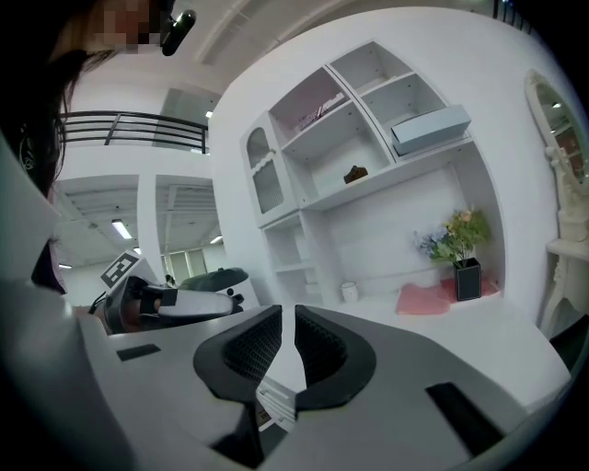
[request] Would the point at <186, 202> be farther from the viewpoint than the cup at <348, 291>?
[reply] Yes
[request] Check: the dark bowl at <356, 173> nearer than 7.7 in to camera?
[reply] No
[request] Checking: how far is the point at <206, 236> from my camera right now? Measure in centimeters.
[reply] 533.0 cm from the camera.
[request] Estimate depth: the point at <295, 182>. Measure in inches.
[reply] I'd say 25.8 in.
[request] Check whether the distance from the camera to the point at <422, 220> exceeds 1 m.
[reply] No
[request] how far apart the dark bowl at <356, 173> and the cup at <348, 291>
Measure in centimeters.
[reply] 54.2 cm or so.
